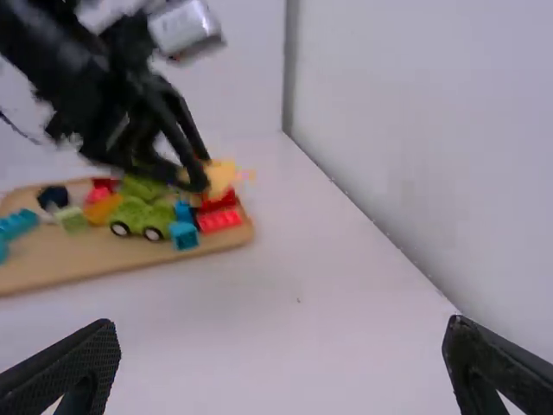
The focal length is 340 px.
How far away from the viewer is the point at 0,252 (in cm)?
45.2

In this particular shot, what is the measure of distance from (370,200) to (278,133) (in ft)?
1.173

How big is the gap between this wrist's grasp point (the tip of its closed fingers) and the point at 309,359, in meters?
0.290

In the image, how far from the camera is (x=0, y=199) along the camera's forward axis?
1.928 feet

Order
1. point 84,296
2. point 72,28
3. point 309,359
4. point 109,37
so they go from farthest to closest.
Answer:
1. point 84,296
2. point 309,359
3. point 109,37
4. point 72,28

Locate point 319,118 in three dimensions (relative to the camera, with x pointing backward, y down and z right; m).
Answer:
(-0.724, -0.198, 0.089)

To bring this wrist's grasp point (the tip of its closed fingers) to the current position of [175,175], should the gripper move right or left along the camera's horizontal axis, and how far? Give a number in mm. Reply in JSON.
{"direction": "left", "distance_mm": 76}

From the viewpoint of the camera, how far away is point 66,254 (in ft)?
1.548

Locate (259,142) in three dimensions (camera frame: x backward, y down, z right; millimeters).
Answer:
(-818, -167, -43)

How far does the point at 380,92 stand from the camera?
52.1 centimetres

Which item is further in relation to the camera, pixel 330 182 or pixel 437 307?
pixel 330 182

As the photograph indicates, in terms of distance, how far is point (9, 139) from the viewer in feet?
2.164

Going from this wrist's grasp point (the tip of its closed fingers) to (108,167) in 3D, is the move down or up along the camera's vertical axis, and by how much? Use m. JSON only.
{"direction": "up", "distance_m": 0.066}

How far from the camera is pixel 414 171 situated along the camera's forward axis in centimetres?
48.2

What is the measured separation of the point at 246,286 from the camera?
438mm

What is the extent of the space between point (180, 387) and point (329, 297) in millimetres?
198

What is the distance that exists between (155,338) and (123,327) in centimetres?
4.2

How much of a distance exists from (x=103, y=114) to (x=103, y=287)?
285 mm

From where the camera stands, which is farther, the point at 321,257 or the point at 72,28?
the point at 321,257

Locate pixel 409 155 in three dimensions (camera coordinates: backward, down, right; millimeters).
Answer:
(-488, -81, 190)

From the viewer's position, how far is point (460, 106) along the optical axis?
15.52 inches

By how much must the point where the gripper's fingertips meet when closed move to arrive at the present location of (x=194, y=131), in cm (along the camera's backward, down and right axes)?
(-18.4, -10.0, -6.9)

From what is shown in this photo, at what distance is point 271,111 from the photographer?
2.745ft

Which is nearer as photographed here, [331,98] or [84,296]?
[84,296]

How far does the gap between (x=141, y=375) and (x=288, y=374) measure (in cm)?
14.7

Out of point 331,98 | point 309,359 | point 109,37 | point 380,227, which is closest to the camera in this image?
point 109,37

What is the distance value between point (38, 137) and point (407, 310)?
75.4cm
